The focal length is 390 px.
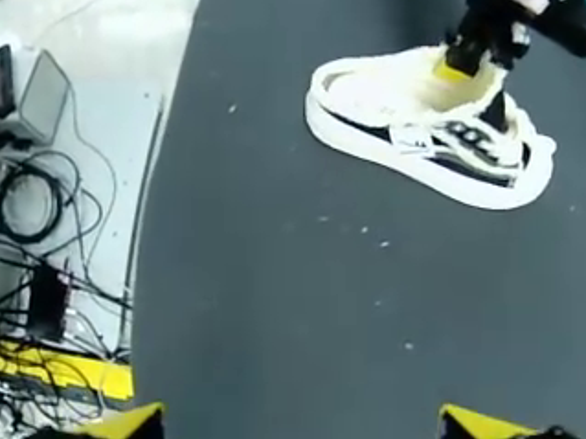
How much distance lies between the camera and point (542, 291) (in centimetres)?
35.8

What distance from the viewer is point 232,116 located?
0.357 metres

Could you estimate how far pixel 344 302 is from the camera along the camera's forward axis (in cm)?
33.2

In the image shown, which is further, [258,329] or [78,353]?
[78,353]

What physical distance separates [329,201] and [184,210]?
0.428 ft

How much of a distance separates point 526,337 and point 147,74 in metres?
1.227

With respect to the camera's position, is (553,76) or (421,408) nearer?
(421,408)

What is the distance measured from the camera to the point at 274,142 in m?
0.356

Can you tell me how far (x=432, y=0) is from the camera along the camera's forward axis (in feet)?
1.394

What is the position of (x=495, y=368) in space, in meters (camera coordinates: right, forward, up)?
(0.208, 0.335, -0.147)

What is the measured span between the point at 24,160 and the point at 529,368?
1.238 meters

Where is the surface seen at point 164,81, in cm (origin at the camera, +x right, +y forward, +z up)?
(-39.6, 110.3, 43.7)

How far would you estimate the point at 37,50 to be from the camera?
822mm

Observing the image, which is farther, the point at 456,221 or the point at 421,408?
the point at 456,221

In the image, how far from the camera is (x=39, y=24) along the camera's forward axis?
46.76 inches

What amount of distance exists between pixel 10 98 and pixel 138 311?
0.856 m

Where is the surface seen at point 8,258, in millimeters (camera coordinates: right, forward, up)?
(-758, 819, -77)

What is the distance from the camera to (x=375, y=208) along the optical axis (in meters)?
0.353

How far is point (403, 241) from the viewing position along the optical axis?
350 millimetres

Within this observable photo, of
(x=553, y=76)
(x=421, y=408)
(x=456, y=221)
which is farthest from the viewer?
(x=553, y=76)

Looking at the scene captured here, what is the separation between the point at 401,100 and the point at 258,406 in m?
0.296

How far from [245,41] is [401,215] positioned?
24.2 cm

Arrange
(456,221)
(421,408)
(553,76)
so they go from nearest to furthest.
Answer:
(421,408) → (456,221) → (553,76)
